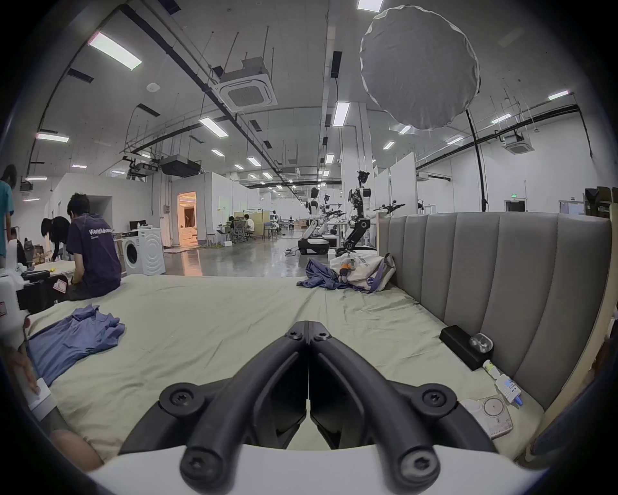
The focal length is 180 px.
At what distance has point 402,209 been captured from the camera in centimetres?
271.5

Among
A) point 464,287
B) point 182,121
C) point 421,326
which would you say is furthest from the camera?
point 182,121

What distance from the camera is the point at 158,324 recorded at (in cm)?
47.7

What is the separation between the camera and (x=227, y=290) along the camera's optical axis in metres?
0.861

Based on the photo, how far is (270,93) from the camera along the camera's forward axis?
8.532ft

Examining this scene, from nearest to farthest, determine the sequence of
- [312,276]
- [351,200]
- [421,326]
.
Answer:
[421,326], [312,276], [351,200]

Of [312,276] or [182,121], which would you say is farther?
[182,121]

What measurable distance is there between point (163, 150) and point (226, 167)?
9.953 feet

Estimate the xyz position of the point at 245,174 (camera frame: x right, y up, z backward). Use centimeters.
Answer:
(-285.0, 330.2, -756.7)

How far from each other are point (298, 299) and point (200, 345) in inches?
17.26

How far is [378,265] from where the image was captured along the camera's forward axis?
2.826ft

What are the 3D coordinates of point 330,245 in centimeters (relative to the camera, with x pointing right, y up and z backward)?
(55.3, 7.1, -458.8)

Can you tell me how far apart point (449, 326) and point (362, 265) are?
1.791 feet

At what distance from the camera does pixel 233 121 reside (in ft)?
12.790

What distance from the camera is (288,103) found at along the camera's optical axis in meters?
5.207

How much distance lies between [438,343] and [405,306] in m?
0.246

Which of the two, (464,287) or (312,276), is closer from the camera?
(464,287)

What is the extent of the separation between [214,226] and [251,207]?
5.924 ft

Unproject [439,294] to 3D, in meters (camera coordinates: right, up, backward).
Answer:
(0.436, -0.154, -0.498)

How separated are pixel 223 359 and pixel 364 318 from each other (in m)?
0.451

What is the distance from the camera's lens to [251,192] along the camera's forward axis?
750.5 cm

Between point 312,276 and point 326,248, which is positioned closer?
point 312,276

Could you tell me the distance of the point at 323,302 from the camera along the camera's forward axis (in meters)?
0.722
